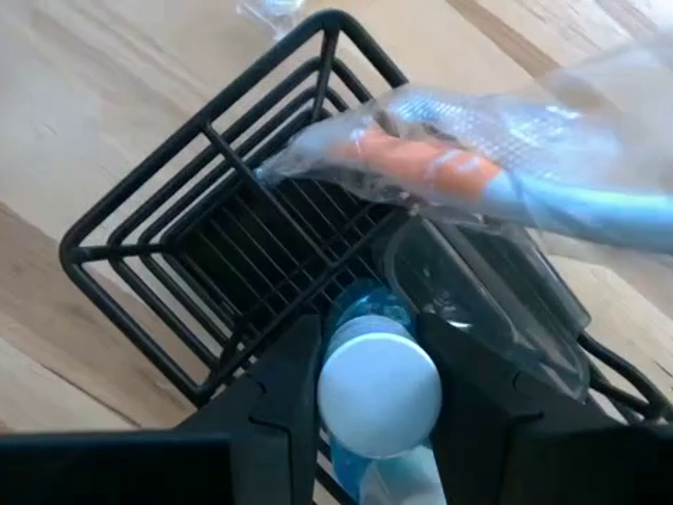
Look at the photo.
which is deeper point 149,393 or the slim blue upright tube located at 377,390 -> point 149,393
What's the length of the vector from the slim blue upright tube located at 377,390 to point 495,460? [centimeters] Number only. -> 2
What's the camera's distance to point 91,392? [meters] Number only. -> 0.18
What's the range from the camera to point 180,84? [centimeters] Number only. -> 18
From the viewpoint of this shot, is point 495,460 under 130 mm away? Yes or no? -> Yes
